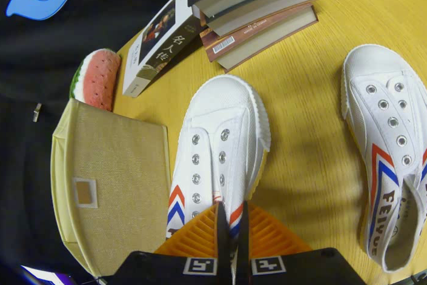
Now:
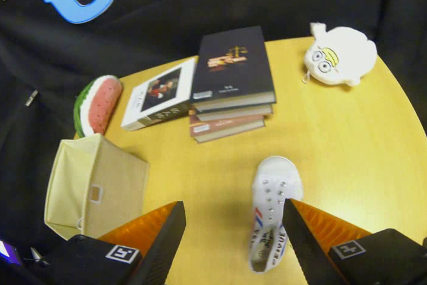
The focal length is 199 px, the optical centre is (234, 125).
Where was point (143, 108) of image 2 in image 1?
[140, 58]
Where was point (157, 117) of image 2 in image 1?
[159, 60]
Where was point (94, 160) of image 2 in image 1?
[68, 141]
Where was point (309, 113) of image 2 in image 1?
[366, 2]
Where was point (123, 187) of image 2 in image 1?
[131, 168]
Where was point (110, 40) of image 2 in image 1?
[91, 17]
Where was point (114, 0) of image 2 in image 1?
out of view
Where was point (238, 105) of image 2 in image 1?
out of view
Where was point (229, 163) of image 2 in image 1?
[287, 85]
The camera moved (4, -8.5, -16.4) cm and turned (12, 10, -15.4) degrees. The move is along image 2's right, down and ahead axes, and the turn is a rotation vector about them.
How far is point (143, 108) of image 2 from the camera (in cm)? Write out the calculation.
Same point in image 1: (140, 58)
Lens distortion: too large to triangulate
Depth ≈ 52.0 cm
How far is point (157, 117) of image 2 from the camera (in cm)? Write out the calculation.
Same point in image 1: (159, 60)
Lens distortion: too large to triangulate
Depth ≈ 50.2 cm
